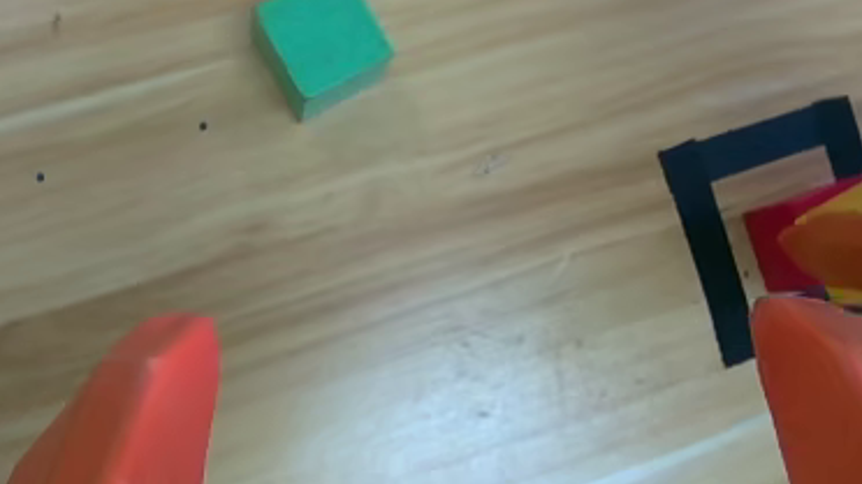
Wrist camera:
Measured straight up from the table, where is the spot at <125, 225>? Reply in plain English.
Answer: Measured up from the table, the spot at <125, 225> is at 0.0 centimeters.
